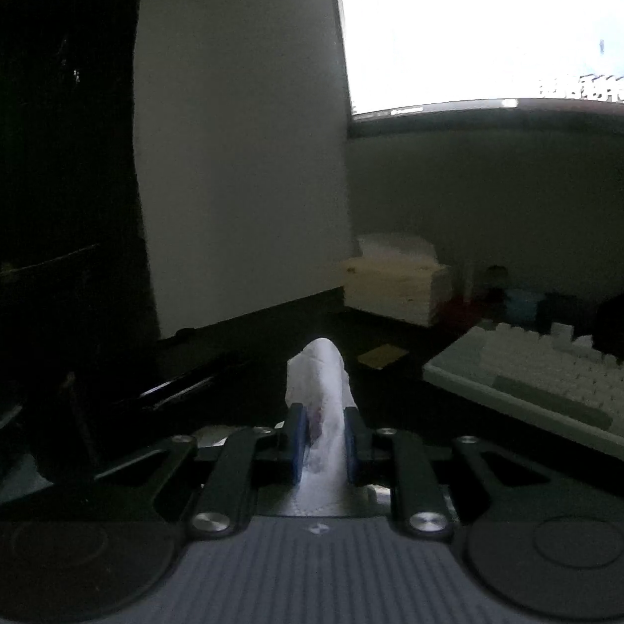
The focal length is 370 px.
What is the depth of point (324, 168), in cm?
76.6
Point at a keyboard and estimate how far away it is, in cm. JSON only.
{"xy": [555, 402], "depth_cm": 26.5}
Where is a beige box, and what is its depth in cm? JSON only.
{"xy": [403, 290], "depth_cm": 48.7}
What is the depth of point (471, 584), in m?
0.040
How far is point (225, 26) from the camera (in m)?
0.871
